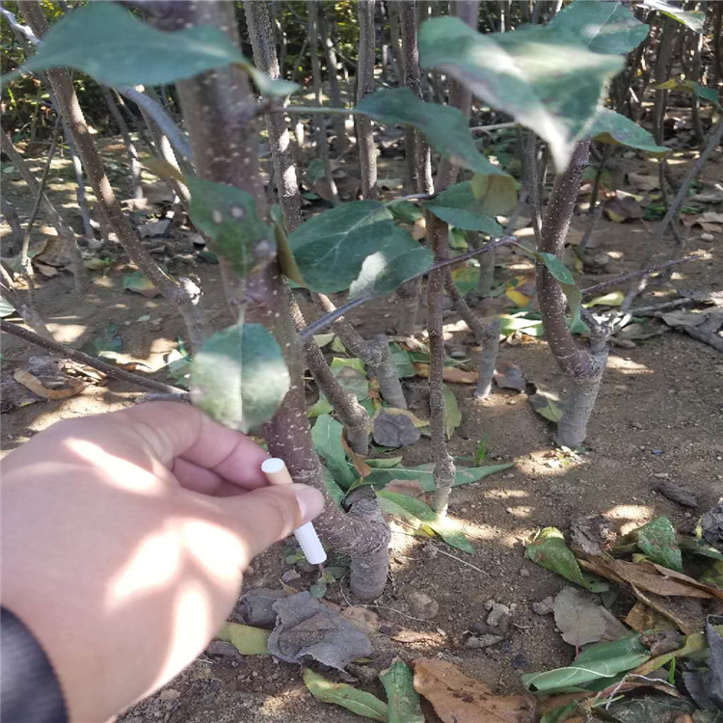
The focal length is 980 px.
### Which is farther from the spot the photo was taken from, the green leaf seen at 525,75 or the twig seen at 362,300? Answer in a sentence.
Of the green leaf seen at 525,75 and the twig seen at 362,300, the camera is farther from the twig.

